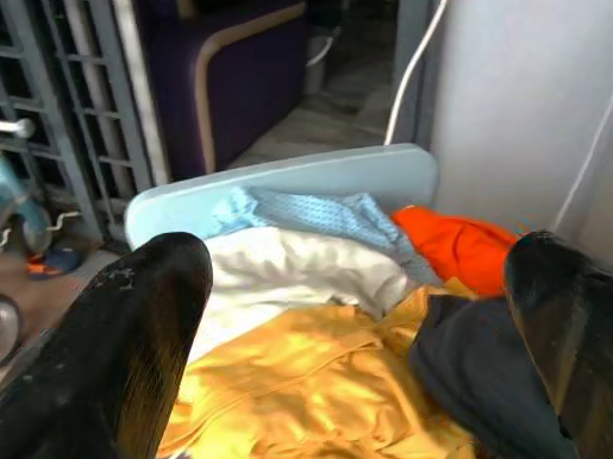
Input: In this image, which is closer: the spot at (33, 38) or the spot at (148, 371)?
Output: the spot at (148, 371)
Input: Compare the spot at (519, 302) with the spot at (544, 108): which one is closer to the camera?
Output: the spot at (519, 302)
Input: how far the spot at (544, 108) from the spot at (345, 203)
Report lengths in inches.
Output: around 22.3 inches
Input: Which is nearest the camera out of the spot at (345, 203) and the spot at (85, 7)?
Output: the spot at (345, 203)
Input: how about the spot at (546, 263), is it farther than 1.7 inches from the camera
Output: yes
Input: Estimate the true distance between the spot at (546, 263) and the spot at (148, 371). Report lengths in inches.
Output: around 2.7 inches
